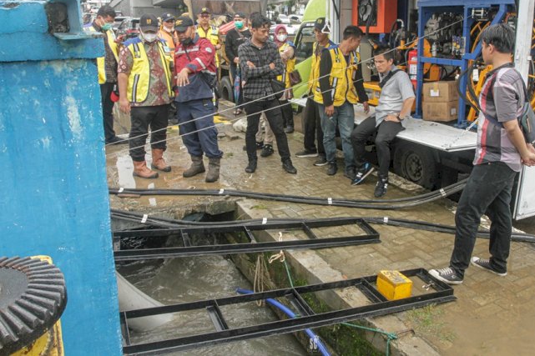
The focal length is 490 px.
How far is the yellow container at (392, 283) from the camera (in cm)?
344.9
